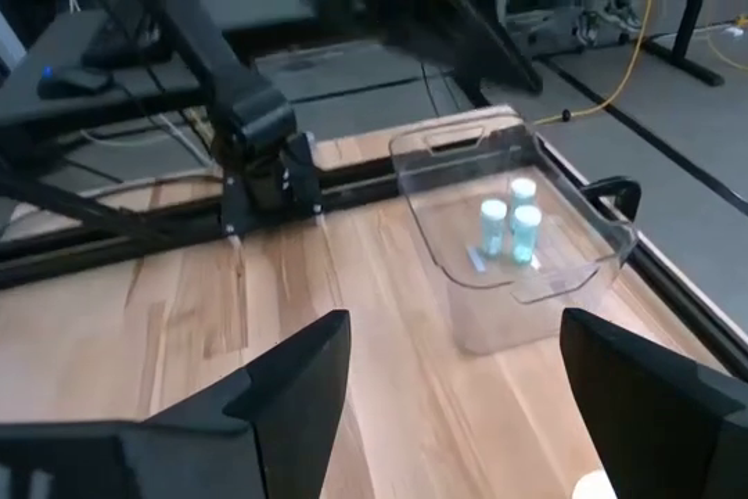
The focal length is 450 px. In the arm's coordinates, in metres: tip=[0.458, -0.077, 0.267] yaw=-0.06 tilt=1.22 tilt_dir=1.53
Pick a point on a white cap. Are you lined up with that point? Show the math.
White cap: at (495, 208)
Going straight down, the gripper lands: below the picture
Offset right in the picture ≈ 0.057 m
Offset up in the picture ≈ 0.317 m
Picture right, in the arm's axes = (cos(yaw), sin(yaw)) = (cos(-0.06), sin(-0.06)) = (0.998, -0.060)
Picture up, in the arm's axes = (-sin(yaw), cos(yaw)) = (0.060, 0.998)
Move = offset right × picture right + offset up × picture up = 0.057 × (0.998, -0.060) + 0.317 × (0.060, 0.998) = (0.076, 0.313) m
New position = tip + move = (0.458, -0.077) + (0.076, 0.313) = (0.534, 0.236) m
Distance to move = √(0.076² + 0.313²) = 0.322 m
Lined up (within 0.02 m)? 0.322 ≥ 0.02, so no
